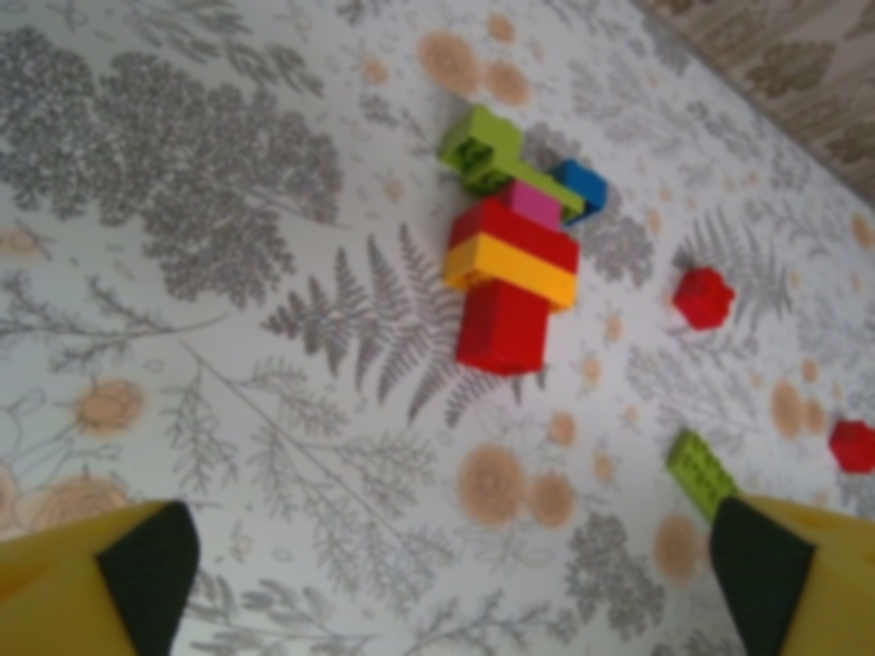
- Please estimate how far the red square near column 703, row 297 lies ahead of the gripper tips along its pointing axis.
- 26.5 cm in the pointing direction.
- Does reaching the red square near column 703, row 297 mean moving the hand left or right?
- Right!
